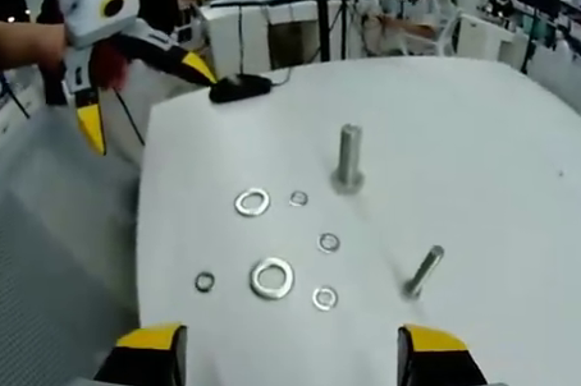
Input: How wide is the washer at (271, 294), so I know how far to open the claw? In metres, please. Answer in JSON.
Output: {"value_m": 0.034}
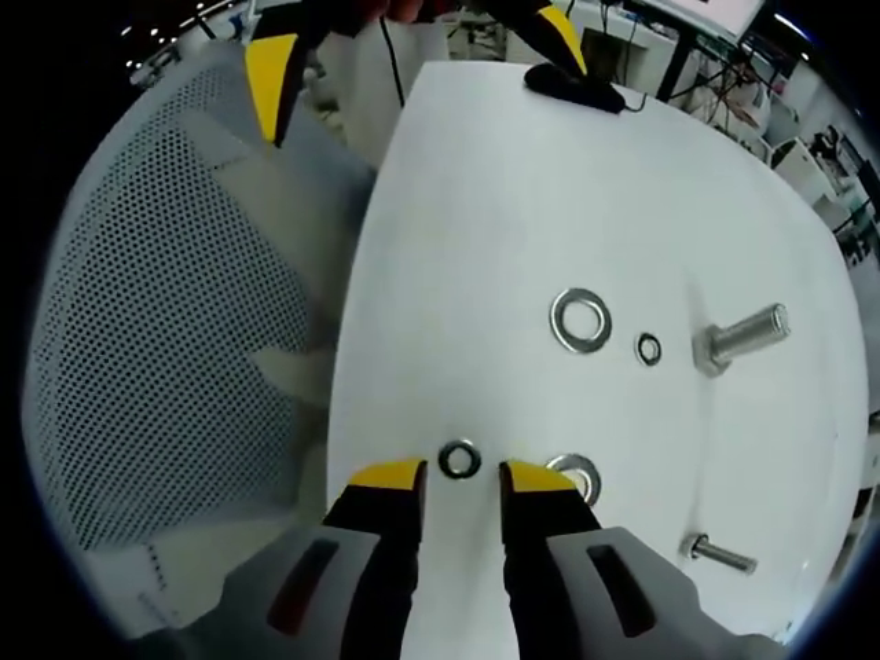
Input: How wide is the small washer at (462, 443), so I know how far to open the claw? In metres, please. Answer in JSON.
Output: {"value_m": 0.020}
